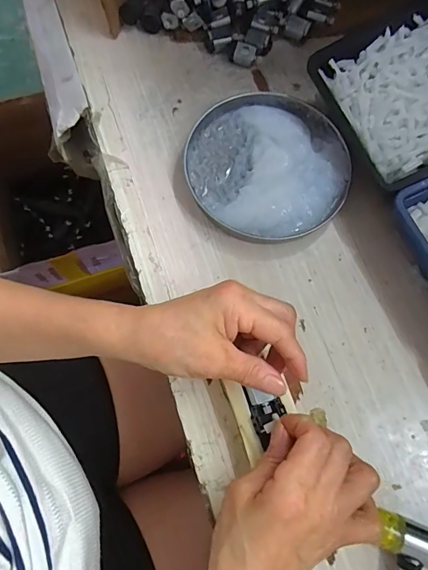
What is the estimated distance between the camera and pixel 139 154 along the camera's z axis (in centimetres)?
37.3

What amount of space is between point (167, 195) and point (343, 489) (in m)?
0.263

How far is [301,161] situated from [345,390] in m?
0.197

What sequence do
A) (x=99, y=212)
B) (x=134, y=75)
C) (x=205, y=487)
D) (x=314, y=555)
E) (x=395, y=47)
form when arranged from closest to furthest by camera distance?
(x=314, y=555) → (x=205, y=487) → (x=395, y=47) → (x=134, y=75) → (x=99, y=212)

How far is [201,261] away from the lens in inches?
13.72

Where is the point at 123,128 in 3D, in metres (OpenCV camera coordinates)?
(-0.085, -0.147, 0.379)

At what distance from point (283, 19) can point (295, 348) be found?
346 mm

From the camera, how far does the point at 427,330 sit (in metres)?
0.345

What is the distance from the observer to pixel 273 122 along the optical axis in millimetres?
370

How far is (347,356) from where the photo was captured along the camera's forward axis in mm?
330

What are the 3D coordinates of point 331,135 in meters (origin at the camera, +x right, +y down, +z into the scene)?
(0.109, -0.138, 0.373)

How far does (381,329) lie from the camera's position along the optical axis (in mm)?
336

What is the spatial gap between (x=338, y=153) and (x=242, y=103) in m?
0.102

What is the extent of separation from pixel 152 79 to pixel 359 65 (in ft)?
0.632

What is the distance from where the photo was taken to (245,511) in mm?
233

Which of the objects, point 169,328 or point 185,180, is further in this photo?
point 185,180

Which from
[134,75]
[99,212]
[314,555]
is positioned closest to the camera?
[314,555]

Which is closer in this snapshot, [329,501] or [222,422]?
[329,501]

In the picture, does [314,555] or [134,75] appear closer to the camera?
[314,555]

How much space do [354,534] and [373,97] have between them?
0.331 meters

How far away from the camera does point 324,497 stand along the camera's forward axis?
23.5 cm

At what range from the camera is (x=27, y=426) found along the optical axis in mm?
340

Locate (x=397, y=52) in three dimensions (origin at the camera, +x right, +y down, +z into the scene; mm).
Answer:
(156, -198, 342)
